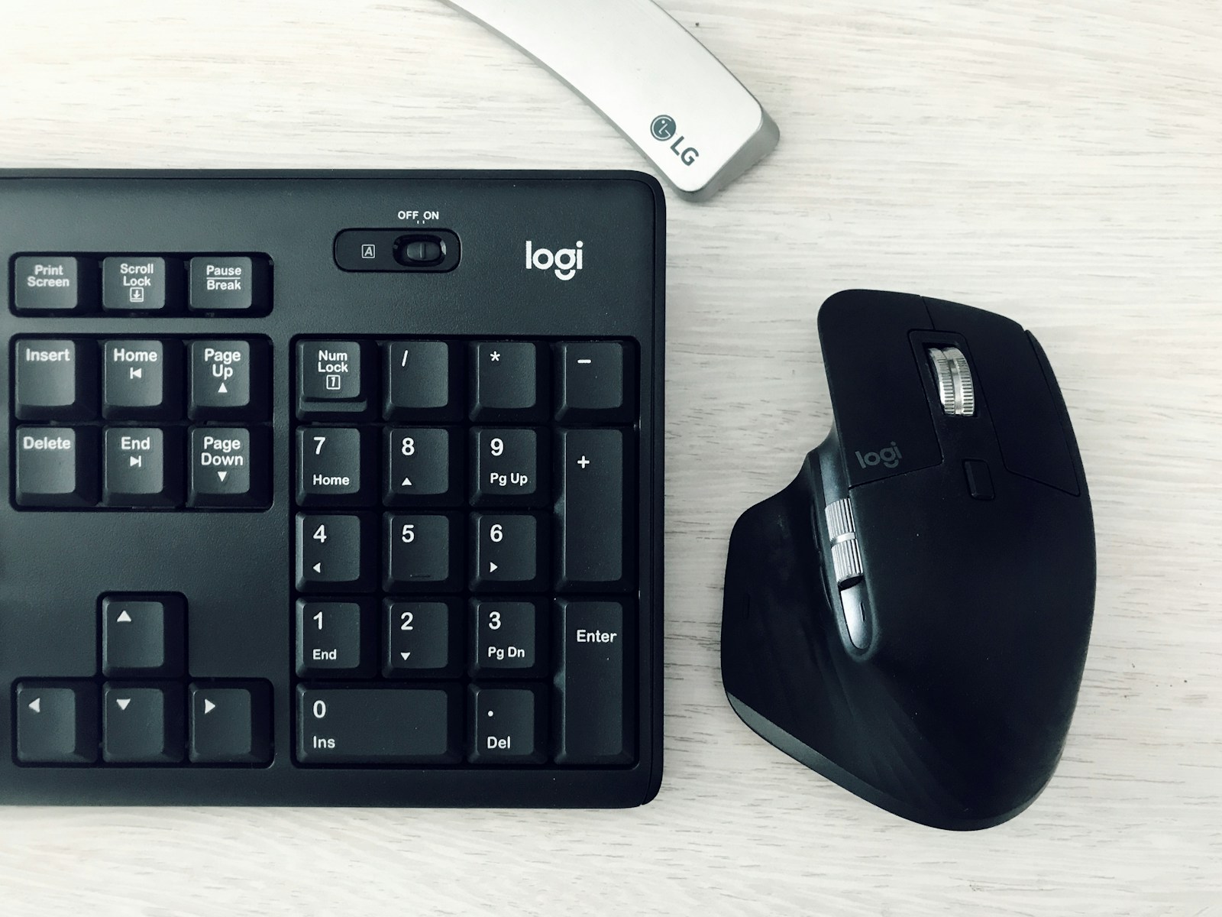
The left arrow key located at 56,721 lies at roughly 26.9 cm from the camera.
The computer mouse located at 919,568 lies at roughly 26.2 cm from the camera.
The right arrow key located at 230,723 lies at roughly 26.8 cm from the camera.
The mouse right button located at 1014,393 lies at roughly 28.0 cm from the camera.
